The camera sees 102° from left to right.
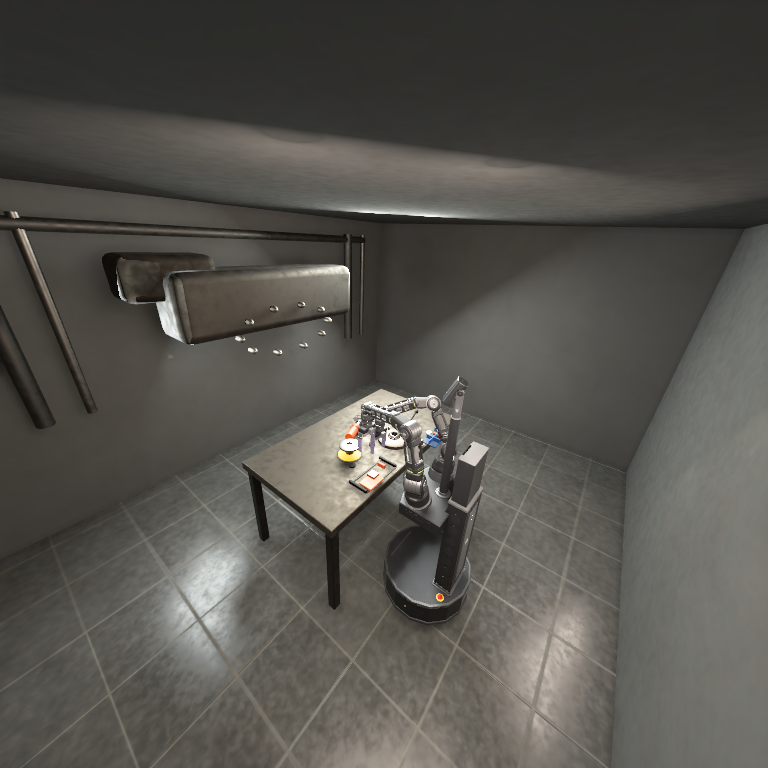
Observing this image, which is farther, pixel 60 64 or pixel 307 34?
pixel 60 64

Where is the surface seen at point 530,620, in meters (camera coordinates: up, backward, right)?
(-1.566, -2.034, 0.970)

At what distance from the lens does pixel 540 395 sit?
3.789 meters

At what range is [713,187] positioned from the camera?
1054 millimetres

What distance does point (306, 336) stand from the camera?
12.784 feet

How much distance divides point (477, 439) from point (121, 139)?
3.857 m

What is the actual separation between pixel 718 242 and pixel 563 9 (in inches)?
138.13

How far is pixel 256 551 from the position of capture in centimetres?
238.4

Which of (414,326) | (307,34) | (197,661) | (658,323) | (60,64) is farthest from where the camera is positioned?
(414,326)

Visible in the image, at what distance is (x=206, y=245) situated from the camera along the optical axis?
2701 millimetres

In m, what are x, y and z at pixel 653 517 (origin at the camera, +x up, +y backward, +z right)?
(-0.922, -2.121, 1.861)

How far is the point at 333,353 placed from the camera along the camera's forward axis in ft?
14.368

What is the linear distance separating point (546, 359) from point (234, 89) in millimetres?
3790

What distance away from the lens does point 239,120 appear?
0.658m

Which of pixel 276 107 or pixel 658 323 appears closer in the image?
pixel 276 107

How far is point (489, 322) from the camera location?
153.18 inches

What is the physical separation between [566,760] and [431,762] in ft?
2.156

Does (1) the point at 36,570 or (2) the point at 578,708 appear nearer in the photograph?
(2) the point at 578,708

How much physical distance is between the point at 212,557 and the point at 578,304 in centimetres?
410.3

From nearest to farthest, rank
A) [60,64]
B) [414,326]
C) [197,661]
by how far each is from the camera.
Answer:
[60,64]
[197,661]
[414,326]

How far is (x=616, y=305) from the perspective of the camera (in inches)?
120.88

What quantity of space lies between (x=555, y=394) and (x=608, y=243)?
1.649m

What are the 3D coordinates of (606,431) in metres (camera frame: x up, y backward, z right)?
(-0.537, -3.473, 2.516)
